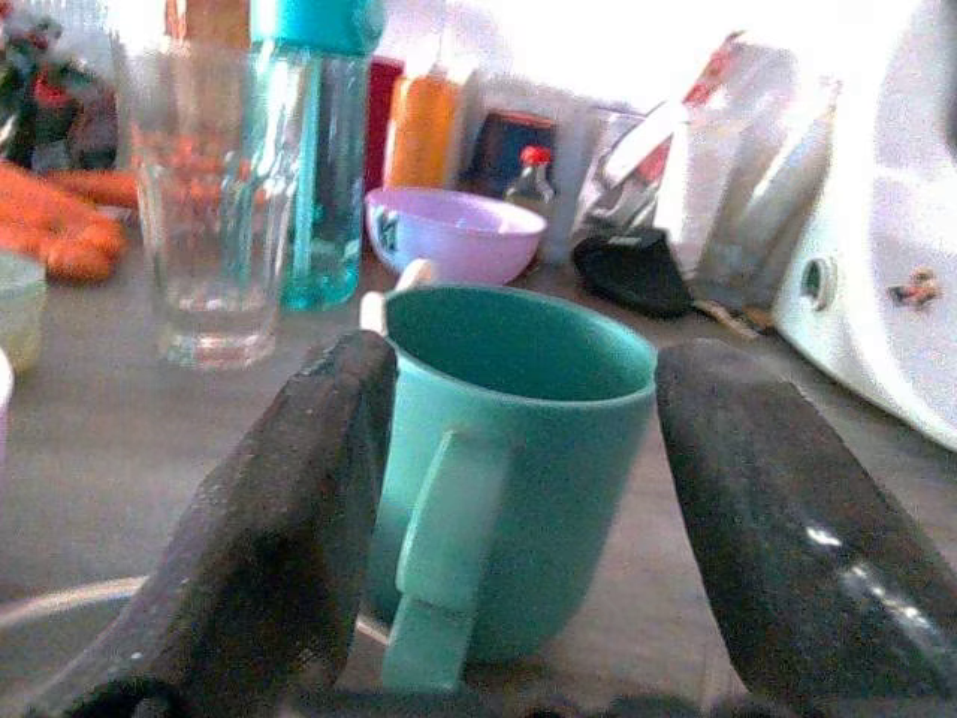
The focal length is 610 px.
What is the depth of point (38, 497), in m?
0.195
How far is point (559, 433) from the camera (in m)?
0.132
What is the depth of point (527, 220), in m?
0.499
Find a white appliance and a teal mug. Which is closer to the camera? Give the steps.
White appliance: at (882, 225), depth ≈ 35.8 cm
Teal mug: at (483, 477), depth ≈ 12.9 cm
Comparison: 12.9 < 35.8
Answer: teal mug
